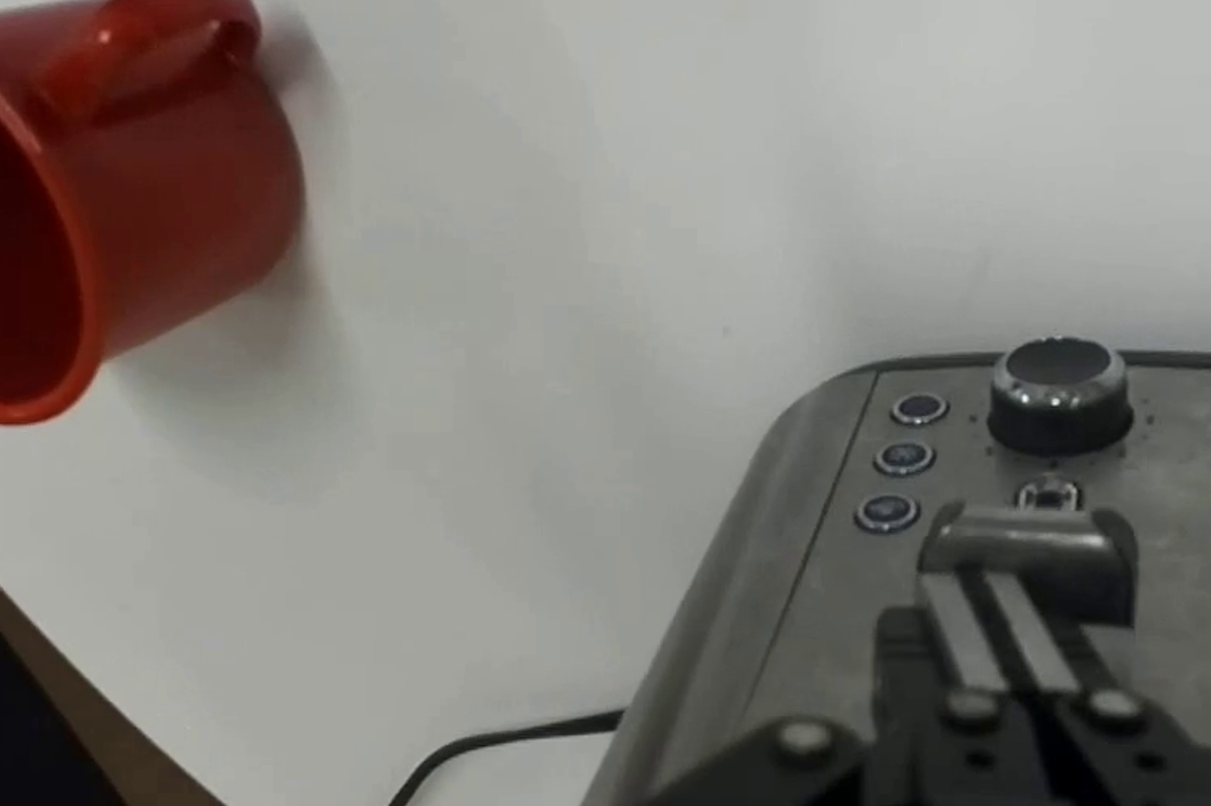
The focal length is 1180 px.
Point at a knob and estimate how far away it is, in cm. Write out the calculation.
Location: (1059, 403)
Edges: (991, 395), (1128, 395)
Size in the image = 1128 - 991 = 137 px
Physical size: about 2.6 cm
Depth = focal length * physical size / size in the image = 1180 * 2.6 / 137 = 22.4 cm
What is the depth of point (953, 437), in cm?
24.2
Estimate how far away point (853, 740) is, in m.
0.122
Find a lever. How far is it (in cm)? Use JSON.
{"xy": [1064, 537], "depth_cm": 18.3}
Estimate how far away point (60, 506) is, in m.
0.425
